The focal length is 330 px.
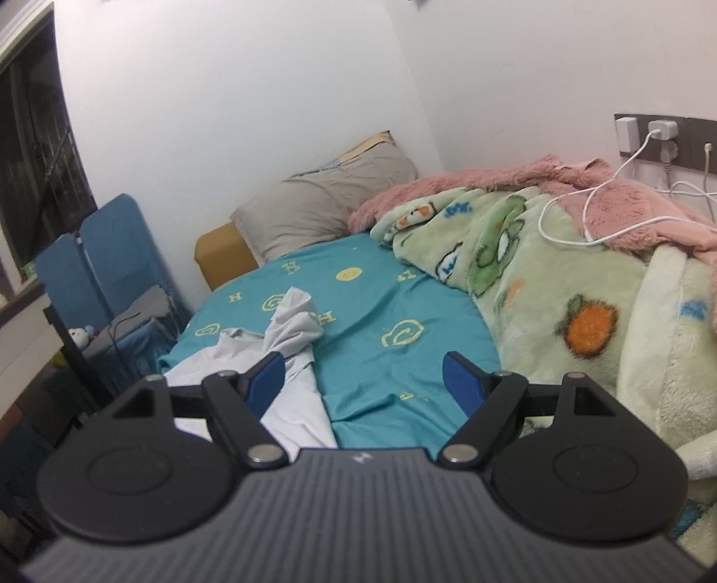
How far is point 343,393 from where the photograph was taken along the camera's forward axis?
1.449 feet

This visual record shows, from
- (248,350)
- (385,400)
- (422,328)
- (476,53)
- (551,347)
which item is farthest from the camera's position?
(476,53)

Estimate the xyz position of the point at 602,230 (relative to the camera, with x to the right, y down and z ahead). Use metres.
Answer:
(0.270, -0.056, 0.308)

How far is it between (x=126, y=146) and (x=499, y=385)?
165.6 cm

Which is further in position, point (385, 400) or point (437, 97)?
point (437, 97)

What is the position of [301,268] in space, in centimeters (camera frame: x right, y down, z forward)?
(-18.9, -3.3, 98.4)

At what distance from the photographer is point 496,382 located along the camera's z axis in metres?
0.094

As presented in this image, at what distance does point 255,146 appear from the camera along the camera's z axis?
4.073 feet

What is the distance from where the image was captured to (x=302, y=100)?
1.210 meters

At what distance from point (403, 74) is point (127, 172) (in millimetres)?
1298

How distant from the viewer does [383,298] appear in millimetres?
670

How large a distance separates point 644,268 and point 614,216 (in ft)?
0.380

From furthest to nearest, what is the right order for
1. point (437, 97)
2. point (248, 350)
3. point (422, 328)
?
point (437, 97), point (248, 350), point (422, 328)

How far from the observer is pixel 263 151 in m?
1.254

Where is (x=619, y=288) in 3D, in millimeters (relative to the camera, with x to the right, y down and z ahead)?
(214, 7, 222)

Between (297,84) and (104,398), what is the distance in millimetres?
1370

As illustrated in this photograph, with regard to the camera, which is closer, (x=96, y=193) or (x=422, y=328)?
(x=422, y=328)

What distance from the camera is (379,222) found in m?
0.852

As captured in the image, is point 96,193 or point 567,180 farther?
point 96,193

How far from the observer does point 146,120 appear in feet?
3.653

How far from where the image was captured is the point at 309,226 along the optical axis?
1.131 metres

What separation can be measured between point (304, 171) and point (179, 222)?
1.962 ft

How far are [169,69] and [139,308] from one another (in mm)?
1055
